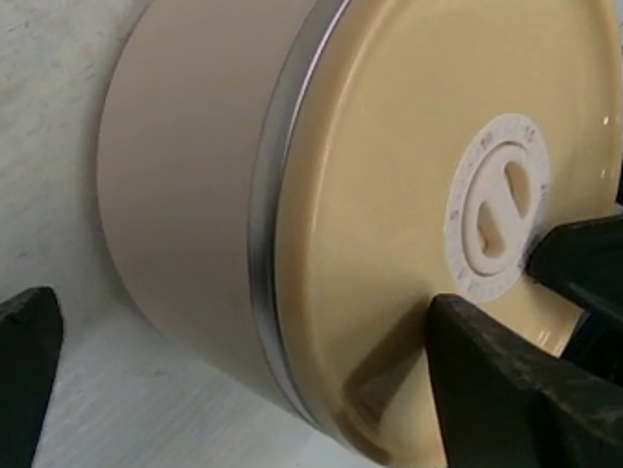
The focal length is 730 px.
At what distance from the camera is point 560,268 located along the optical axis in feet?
0.569

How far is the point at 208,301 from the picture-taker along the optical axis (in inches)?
5.52

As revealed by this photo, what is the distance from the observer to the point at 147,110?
0.145m

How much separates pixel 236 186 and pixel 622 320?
0.108 m

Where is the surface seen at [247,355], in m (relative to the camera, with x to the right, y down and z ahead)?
(-0.012, 0.023, 0.139)

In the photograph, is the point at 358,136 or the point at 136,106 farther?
the point at 136,106

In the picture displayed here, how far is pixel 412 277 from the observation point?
142 mm

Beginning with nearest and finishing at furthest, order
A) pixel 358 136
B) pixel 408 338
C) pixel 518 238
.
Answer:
pixel 358 136, pixel 408 338, pixel 518 238

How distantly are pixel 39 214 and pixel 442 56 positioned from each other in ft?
0.299

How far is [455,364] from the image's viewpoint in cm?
12.5

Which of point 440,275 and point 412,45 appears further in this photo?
point 440,275

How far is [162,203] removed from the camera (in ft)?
0.465

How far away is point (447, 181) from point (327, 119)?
1.47 inches

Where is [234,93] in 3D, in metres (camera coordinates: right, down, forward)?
(-0.014, -0.025, 0.128)

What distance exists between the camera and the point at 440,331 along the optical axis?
0.135m

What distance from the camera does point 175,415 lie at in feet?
0.651

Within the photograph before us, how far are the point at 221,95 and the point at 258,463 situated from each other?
13.7 cm

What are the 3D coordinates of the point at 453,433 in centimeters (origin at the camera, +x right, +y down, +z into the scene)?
(2.4, 3.4, 12.7)

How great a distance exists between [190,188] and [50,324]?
3.9 centimetres

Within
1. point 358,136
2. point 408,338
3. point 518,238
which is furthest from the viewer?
point 518,238

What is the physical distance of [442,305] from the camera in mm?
135

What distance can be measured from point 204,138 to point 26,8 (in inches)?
1.98

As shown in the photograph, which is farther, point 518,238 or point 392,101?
point 518,238
